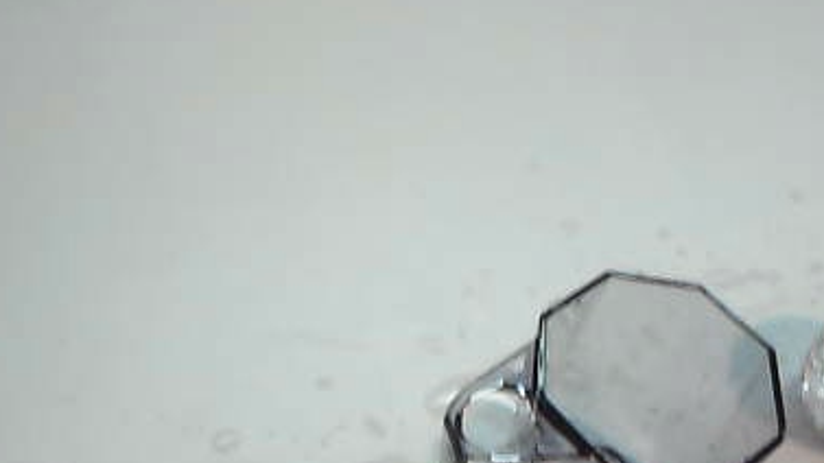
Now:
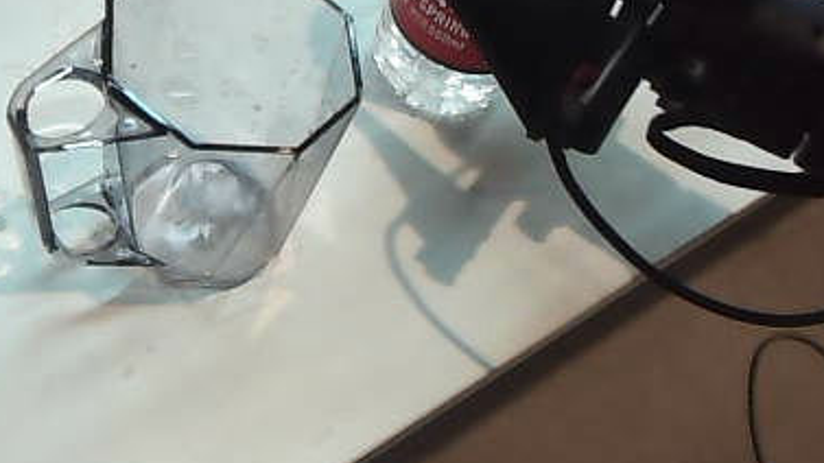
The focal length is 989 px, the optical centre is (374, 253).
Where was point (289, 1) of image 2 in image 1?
[710, 327]
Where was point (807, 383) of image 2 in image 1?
out of view
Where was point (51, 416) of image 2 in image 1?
out of view
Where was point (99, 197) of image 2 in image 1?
out of view
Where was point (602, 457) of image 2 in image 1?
out of view
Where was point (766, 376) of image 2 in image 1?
out of view
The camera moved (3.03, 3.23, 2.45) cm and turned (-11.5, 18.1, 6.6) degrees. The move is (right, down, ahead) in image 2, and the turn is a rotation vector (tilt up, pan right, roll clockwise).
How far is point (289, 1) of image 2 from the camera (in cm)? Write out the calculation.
In image 1: (710, 327)
Lens distortion: small
Corrected for the turn = (710, 327) rotated by (11.5, -18.1, -6.6) degrees = (381, 108)
Shift in y = 108 - 1 = 107 px
Pixels from centre = 108 - 253 = -145 px
Depth = (focal length * move down - pixels from centre * move ahead) / shift = (989 * 3.23 - (-145) * 2.45) / 107 = (3194.47 - (-355.25)) / 107 = 3549.72 / 107 = 33.2 cm
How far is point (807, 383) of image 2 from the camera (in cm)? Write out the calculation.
In image 1: out of view, so can't triangulate
Depth by eye: about 127.3 cm
